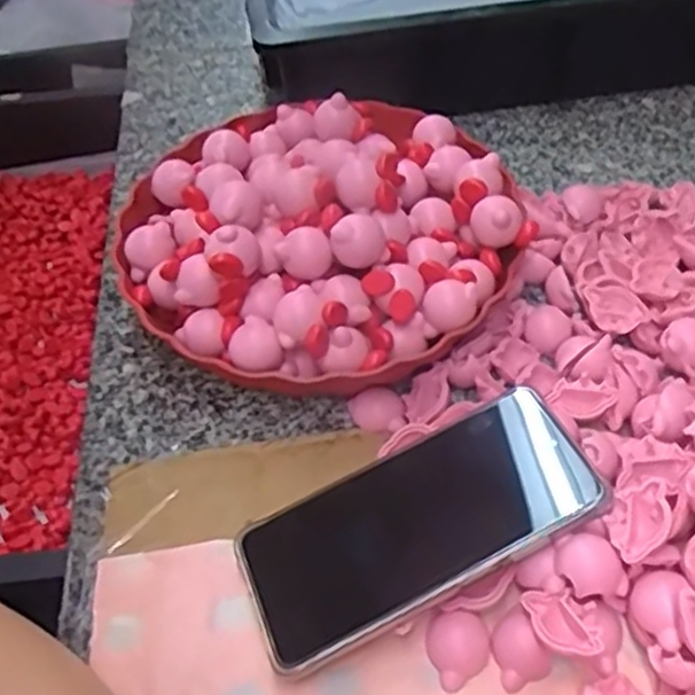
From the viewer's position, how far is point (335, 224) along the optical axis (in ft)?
1.372

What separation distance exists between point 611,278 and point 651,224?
0.064 metres

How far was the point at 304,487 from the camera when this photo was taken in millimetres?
403

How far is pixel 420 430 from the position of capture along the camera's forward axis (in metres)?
0.411

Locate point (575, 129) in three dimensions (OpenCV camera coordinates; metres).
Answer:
(0.172, -0.165, 0.596)

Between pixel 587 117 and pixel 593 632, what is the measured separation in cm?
40.5

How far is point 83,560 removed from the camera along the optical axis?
0.400 meters

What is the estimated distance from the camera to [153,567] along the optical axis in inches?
15.44

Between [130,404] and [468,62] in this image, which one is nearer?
[130,404]

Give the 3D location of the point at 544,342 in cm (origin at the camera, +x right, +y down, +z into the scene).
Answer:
(11.3, -0.3, 45.7)

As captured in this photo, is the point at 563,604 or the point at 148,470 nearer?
the point at 563,604

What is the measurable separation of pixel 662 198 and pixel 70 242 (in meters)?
0.614

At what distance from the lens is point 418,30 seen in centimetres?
52.5

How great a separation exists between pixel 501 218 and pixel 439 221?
55mm

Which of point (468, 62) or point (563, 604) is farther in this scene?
point (468, 62)

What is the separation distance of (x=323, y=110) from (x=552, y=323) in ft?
0.654

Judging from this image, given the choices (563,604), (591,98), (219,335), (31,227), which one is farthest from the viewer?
(31,227)

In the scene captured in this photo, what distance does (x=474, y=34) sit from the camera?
0.538 meters

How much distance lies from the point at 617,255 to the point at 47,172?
701 mm

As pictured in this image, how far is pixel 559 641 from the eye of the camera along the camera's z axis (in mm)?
339

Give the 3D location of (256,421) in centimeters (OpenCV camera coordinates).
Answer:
(-5.0, 4.1, 45.0)

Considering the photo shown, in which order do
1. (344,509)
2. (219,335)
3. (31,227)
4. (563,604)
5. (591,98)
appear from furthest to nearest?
(31,227), (591,98), (219,335), (344,509), (563,604)

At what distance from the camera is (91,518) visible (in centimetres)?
41.7
